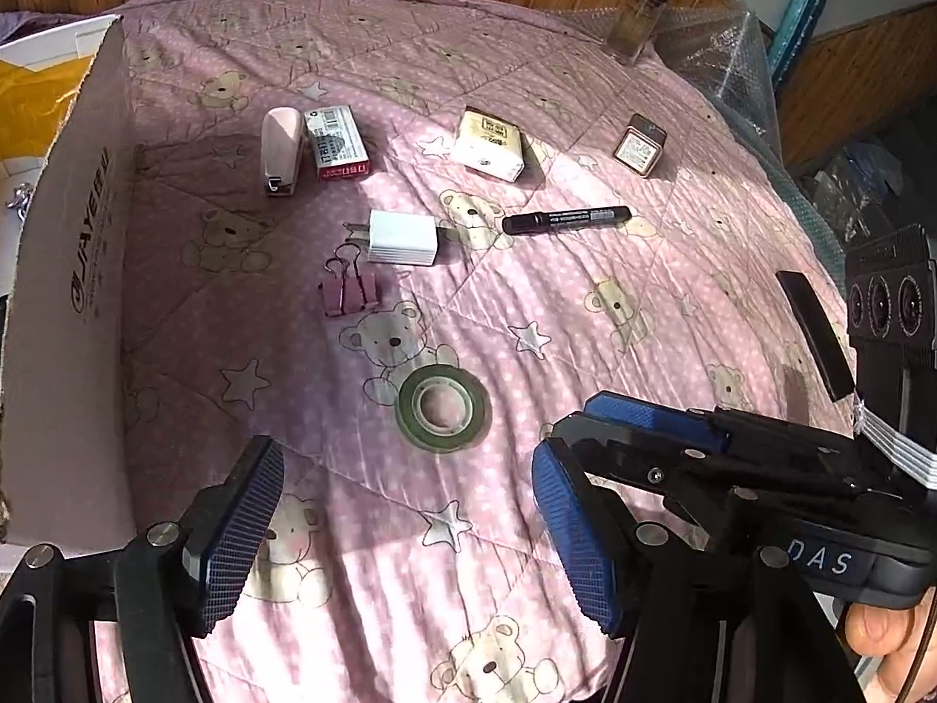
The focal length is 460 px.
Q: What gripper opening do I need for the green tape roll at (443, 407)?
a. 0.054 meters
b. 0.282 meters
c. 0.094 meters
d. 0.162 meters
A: a
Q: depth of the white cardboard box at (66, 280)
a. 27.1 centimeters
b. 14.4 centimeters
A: b
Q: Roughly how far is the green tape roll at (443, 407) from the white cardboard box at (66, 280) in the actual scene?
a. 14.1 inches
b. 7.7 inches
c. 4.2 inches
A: b
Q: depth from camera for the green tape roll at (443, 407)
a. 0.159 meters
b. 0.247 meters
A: b
